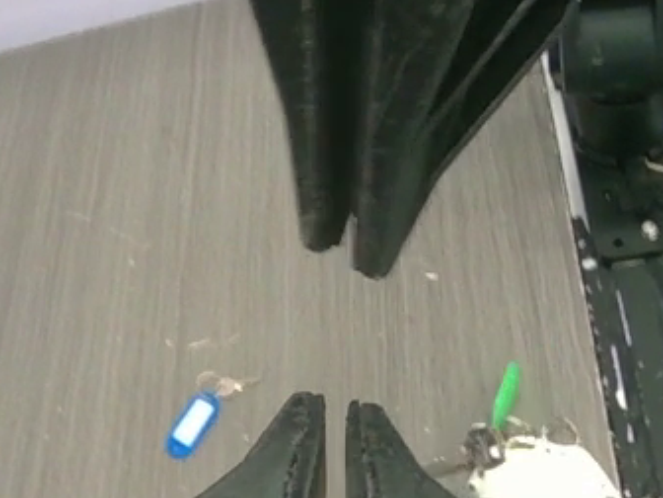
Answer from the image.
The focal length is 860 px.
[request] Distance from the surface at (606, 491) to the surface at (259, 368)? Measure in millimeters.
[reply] 239 mm.
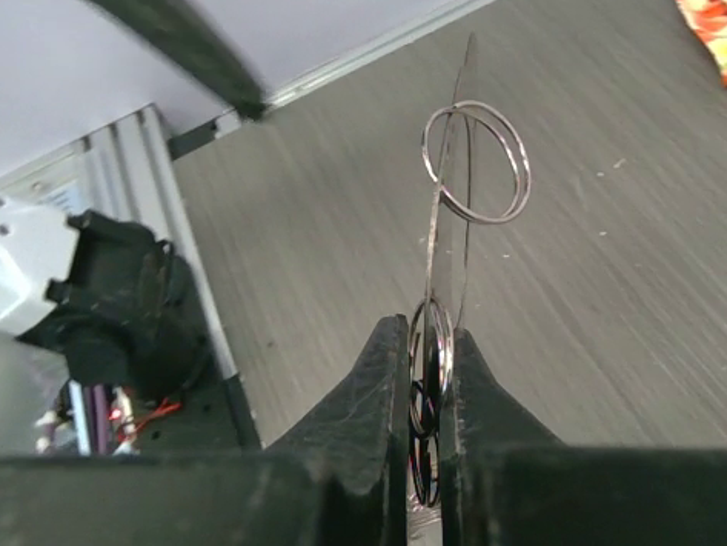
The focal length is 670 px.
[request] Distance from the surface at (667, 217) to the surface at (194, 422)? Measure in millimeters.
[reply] 372 mm.
